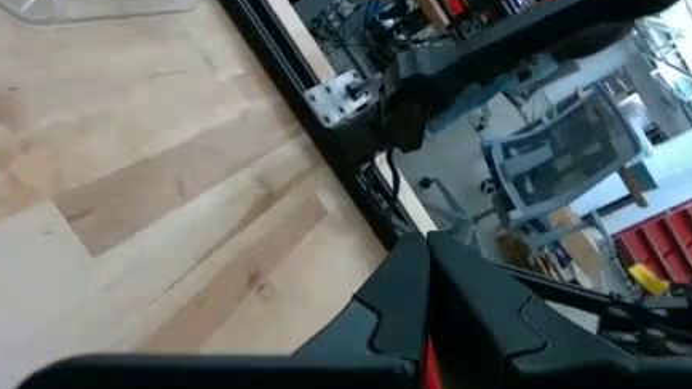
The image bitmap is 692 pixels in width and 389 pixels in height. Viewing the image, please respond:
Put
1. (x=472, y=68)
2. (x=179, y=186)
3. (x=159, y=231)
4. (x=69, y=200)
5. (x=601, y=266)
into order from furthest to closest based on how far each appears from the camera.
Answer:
(x=601, y=266)
(x=472, y=68)
(x=179, y=186)
(x=159, y=231)
(x=69, y=200)

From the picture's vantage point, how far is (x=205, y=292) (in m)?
0.38

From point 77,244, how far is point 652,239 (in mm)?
5192

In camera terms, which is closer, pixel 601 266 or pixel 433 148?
pixel 433 148

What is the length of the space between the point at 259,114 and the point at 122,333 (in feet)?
0.95

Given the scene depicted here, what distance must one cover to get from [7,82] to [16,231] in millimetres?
103

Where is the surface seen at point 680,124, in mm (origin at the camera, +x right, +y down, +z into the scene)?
(3046, -637, 4463)

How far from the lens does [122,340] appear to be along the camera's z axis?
12.45 inches

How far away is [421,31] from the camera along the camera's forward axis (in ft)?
9.65

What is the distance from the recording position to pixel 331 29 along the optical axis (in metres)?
3.08

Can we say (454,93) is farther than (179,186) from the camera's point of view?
Yes

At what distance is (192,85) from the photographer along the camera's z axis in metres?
0.48

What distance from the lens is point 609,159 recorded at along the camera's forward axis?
2.59 m

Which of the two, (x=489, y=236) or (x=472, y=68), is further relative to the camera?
(x=489, y=236)

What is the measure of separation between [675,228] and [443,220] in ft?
9.12

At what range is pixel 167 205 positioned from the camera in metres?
0.39

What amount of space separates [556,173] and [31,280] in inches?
104.03

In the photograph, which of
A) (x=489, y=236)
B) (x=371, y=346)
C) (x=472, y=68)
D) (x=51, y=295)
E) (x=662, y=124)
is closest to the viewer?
(x=371, y=346)

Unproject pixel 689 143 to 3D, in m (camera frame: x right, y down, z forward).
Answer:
(2.954, -0.435, 4.208)

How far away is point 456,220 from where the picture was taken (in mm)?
3056

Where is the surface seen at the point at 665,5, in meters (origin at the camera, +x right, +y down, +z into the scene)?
(0.299, -0.176, 0.453)

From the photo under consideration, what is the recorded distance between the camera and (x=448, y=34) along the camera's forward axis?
1903 millimetres

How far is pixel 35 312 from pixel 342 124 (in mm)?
396
